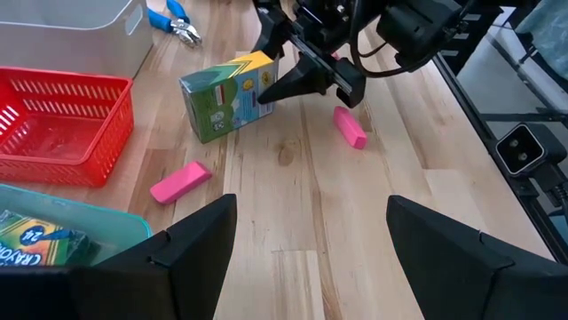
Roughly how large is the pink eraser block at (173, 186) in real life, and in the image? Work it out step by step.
Physical size ≈ 5.3 cm
Edges: (155, 198), (204, 167)
Size in pixels = √((204 - 155)² + (198 - 167)²) = 58 px
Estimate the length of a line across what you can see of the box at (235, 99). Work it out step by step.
Physical size ≈ 7.3 cm
Edges: (223, 64), (244, 124)
Size in pixels = √((244 - 223)² + (124 - 64)²) = 64 px
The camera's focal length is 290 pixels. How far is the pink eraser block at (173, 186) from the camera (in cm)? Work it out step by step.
Depth = focal length × physical size / size in pixels = 290 × 5.3 / 58 = 26.5 cm
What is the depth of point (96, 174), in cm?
26.2
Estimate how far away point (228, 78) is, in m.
0.281
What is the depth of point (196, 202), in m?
0.279
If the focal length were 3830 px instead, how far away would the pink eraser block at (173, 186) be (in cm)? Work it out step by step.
Depth = focal length × physical size / size in pixels = 3830 × 5.3 / 58 = 350.0 cm
